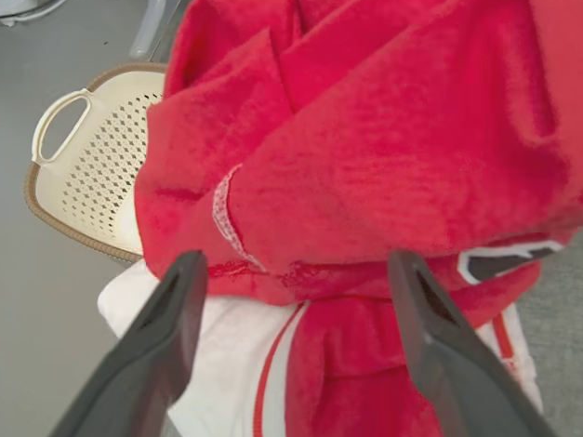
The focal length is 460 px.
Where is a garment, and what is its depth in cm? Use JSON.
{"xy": [435, 78], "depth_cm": 9.9}
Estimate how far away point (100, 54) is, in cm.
88.0
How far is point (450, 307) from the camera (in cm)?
8.5
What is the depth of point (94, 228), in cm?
54.1
